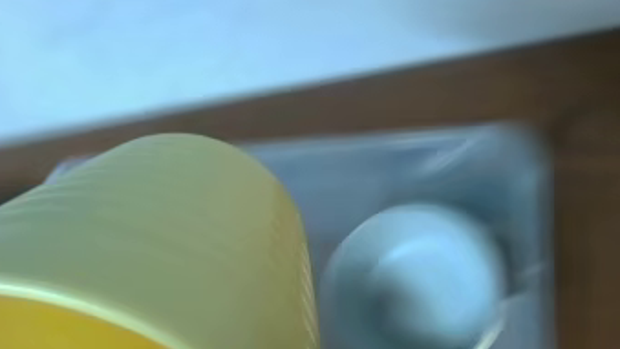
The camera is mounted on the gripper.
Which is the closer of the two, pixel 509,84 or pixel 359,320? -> Pixel 359,320
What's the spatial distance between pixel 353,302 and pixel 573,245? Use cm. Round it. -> 17 centimeters
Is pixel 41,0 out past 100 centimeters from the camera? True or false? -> False
